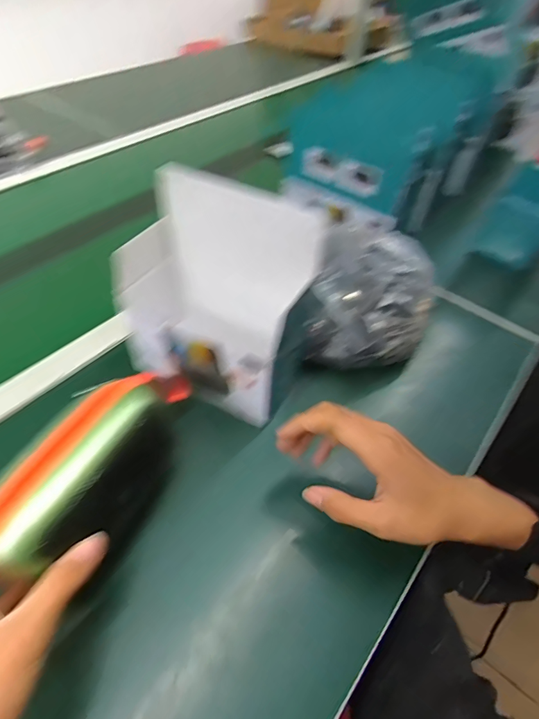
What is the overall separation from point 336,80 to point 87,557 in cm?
122.1

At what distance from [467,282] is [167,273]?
2.226ft

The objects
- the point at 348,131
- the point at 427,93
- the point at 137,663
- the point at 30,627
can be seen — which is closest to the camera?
the point at 30,627

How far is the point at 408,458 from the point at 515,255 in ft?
1.937

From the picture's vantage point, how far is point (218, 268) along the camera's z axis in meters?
0.438

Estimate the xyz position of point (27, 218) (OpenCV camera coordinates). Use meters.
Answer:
(-0.400, -0.232, 0.680)

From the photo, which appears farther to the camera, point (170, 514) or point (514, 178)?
point (514, 178)

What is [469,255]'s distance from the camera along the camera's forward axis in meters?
0.798

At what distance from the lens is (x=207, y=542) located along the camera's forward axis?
0.441 m

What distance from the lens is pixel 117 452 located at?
1.008 ft

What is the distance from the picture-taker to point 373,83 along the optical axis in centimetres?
93.2

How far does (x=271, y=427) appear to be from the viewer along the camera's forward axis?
44.6cm

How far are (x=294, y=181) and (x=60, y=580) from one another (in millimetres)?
529

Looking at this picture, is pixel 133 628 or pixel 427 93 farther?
pixel 427 93

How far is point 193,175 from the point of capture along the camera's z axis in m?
0.377

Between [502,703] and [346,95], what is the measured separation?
4.931 feet

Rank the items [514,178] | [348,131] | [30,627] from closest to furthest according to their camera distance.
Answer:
1. [30,627]
2. [514,178]
3. [348,131]

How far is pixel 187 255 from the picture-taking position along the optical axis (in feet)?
1.444

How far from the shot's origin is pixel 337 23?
146.2 centimetres

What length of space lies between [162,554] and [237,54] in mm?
1734

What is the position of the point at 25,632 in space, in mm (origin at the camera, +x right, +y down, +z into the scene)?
(-140, 157, 237)

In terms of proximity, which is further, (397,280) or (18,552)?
(397,280)

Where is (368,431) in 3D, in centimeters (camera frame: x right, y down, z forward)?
(7.3, 5.3, 30.5)
